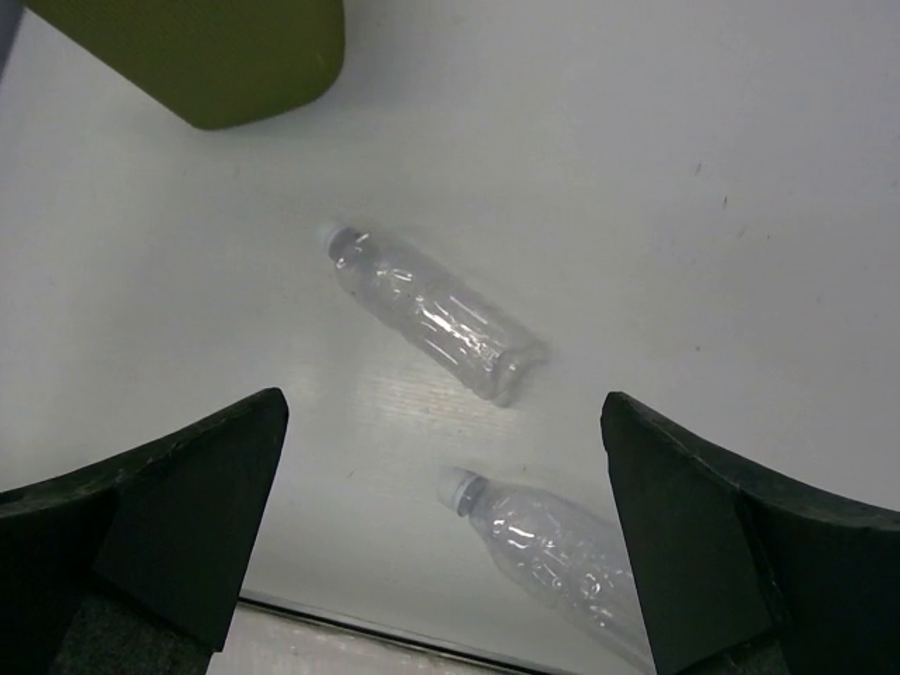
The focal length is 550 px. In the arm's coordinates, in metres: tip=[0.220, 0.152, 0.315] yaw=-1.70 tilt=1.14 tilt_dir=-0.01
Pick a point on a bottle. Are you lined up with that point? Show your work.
Bottle: at (564, 554)
Spot straight below the gripper: (555, 450)
Error right in the picture ≈ 0.005 m
Error up in the picture ≈ -0.076 m
Picture right, in the arm's axes = (cos(yaw), sin(yaw)) = (cos(-1.70), sin(-1.70)) = (-0.129, -0.992)
Picture up, in the arm's axes = (-sin(yaw), cos(yaw)) = (0.992, -0.129)
Move = error right × picture right + error up × picture up = 0.005 × (-0.129, -0.992) + (-0.076) × (0.992, -0.129) = (-0.076, 0.005) m
Target = tip + move = (0.220, 0.152) + (-0.076, 0.005) = (0.144, 0.157) m
Length of the move = √((-0.076)² + 0.005²) = 0.076 m
Lined up (within 0.02 m)? 0.076 ≥ 0.02, so no
